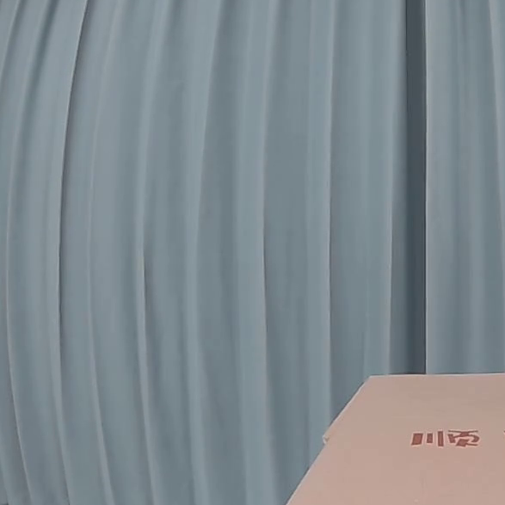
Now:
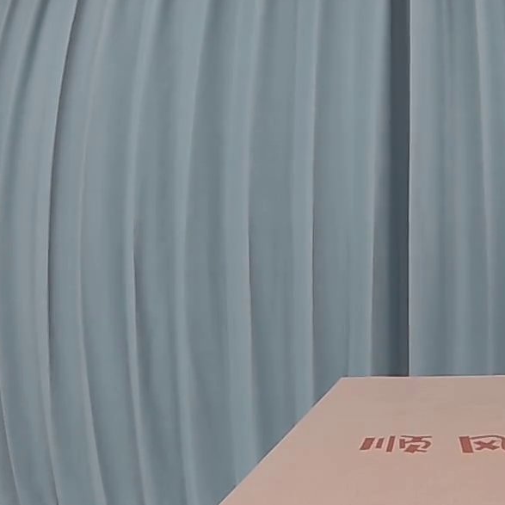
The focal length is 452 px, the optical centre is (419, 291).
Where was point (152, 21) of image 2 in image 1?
[165, 20]
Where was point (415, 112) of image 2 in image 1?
[430, 113]
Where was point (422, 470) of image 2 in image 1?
[477, 462]
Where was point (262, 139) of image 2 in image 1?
[278, 139]
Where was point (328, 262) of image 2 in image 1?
[344, 262]
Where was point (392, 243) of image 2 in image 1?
[408, 242]
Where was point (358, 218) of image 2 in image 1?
[374, 217]
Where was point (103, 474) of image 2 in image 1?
[115, 474]
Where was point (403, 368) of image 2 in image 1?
[421, 367]
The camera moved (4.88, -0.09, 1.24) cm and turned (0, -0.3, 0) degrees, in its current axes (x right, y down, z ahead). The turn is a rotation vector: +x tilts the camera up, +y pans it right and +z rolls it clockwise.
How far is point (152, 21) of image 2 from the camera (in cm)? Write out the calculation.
Same point in image 1: (165, 20)
Lens distortion: too large to triangulate
Estimated depth ≈ 119.4 cm
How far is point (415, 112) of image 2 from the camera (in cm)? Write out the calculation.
Same point in image 1: (430, 113)
Lens distortion: too large to triangulate
Estimated depth ≈ 118.1 cm
